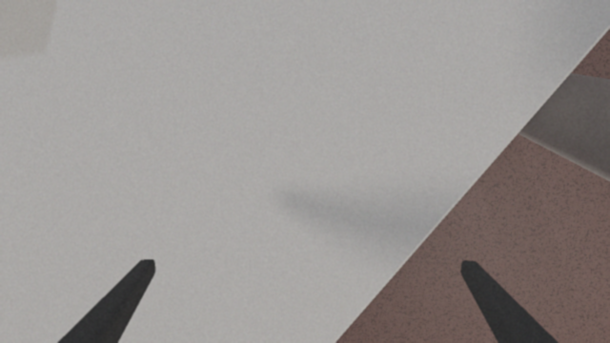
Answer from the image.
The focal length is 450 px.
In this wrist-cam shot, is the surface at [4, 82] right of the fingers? no
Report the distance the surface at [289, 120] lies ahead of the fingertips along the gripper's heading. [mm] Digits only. 79
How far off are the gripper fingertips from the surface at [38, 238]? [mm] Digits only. 164
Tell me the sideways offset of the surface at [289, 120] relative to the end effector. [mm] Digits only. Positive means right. -9
